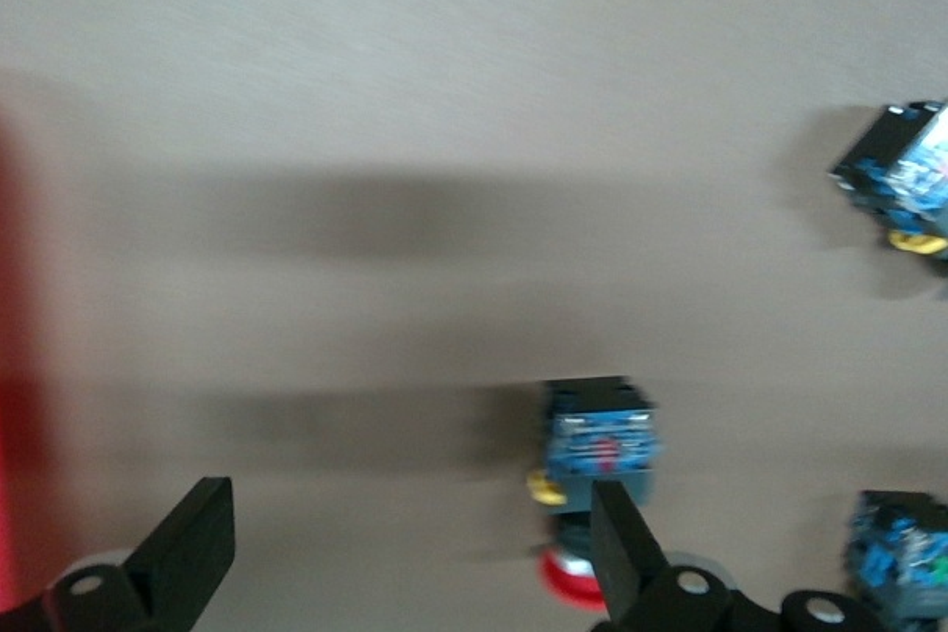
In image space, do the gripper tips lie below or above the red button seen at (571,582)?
In the image, the gripper tips are above the red button seen at (571,582).

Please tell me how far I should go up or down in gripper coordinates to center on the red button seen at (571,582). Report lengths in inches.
Go 2.3in down.

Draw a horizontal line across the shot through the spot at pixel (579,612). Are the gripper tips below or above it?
In the shot, the gripper tips are above the spot at pixel (579,612).

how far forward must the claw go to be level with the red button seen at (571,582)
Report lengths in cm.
Around 5.1cm to go.

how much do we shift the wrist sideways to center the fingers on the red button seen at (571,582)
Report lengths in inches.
Close to 2.1in right.

